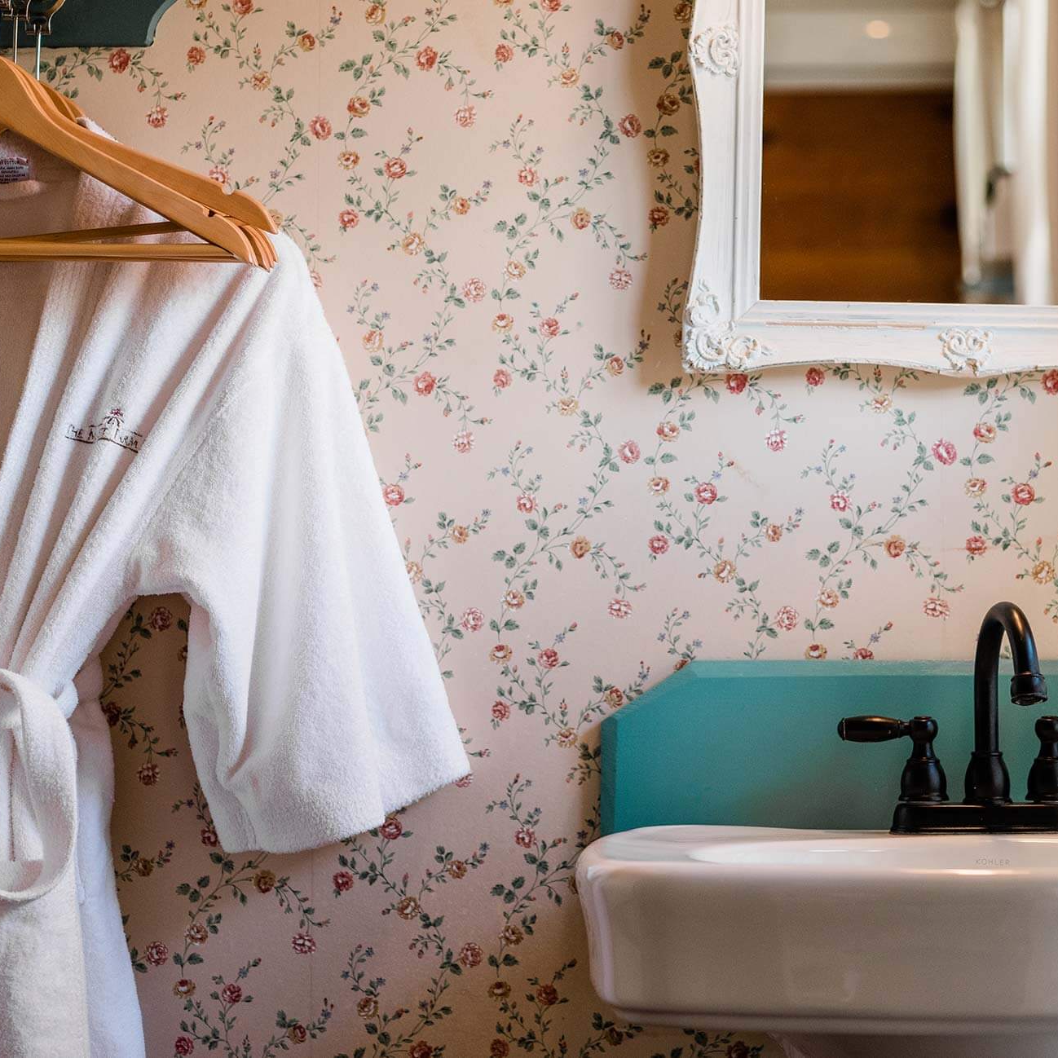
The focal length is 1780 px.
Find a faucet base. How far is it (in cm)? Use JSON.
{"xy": [988, 818], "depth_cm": 139.6}
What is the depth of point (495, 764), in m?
1.549
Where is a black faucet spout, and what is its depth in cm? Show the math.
Location: (988, 703)
Endpoints: (981, 804), (1012, 602)
Size in the image = sqrt((1012 - 981)^2 + (804 - 602)^2) = 204 px
Actual size ≈ 16.1 cm
Depth = focal length * actual size / size in the image = 1780 * 16.1 / 204 = 140.5 cm
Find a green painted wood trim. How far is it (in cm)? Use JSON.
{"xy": [853, 783], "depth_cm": 151.6}
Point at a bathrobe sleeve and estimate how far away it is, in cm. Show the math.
Location: (296, 605)
Endpoints: (284, 263), (328, 843)
Size in the image = sqrt((328 - 284)^2 + (843 - 263)^2) = 582 px
Actual size ≈ 47.1 cm
Depth = focal length * actual size / size in the image = 1780 * 47.1 / 582 = 144.1 cm
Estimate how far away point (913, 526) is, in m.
1.561
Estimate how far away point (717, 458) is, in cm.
156.3
